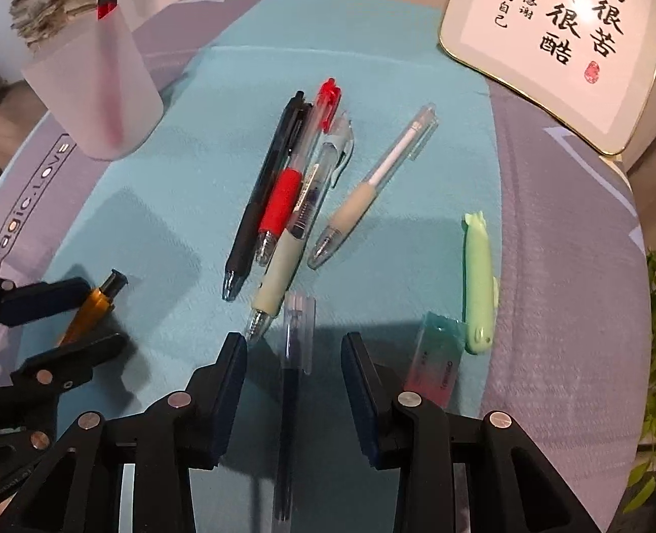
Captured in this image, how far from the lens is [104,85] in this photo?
0.125 m

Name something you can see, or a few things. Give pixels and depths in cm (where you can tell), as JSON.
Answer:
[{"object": "framed calligraphy sign", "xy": [556, 15]}, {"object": "small teal eraser", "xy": [437, 357], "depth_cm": 11.7}]

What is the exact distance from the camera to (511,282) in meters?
0.139

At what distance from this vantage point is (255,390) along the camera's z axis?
0.121 metres

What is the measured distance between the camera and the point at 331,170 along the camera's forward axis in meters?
0.162

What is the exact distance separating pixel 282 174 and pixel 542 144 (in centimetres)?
18.8

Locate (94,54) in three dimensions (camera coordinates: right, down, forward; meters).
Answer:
(-0.126, -0.119, 0.106)

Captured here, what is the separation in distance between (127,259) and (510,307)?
199mm

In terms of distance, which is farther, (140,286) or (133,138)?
(133,138)

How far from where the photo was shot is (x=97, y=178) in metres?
0.167

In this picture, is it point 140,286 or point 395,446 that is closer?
point 395,446

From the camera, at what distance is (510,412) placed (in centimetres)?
11.5

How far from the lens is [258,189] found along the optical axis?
15.2 centimetres

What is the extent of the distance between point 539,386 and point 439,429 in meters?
0.093

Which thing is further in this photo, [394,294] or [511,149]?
[511,149]

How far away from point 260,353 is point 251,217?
64 mm

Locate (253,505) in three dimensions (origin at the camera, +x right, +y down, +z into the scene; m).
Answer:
(-0.028, 0.101, 0.100)

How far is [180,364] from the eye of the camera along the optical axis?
0.124m
